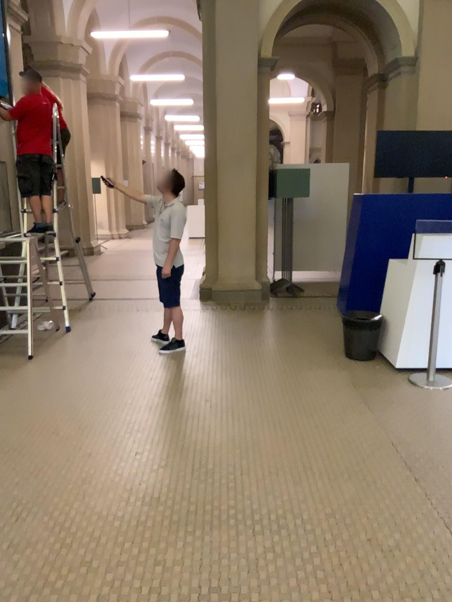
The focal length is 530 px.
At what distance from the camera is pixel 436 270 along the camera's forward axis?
14.0 feet

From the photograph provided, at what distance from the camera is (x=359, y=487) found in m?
2.77

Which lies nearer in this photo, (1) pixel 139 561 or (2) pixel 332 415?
(1) pixel 139 561

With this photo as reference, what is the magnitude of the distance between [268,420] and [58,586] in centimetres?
179

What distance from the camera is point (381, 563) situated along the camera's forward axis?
2.21 m

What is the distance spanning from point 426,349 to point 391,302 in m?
0.57

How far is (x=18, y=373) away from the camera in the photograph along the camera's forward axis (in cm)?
449

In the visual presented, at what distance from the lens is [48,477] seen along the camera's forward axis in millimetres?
2885

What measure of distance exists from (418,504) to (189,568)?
1.19 m

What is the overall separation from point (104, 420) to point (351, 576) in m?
2.00

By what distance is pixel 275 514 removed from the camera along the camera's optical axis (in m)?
2.55

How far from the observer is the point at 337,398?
12.9 feet

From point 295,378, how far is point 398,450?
1317 millimetres

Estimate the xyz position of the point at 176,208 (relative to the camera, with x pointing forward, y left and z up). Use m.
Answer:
(4.82, 0.45, 0.84)

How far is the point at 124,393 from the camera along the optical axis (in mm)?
4074

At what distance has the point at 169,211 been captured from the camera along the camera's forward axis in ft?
15.8

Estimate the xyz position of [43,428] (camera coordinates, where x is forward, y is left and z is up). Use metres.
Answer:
(3.48, 1.21, -0.84)

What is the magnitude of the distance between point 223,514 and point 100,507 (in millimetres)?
617

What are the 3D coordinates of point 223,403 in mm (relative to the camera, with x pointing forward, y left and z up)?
(3890, 18, -755)
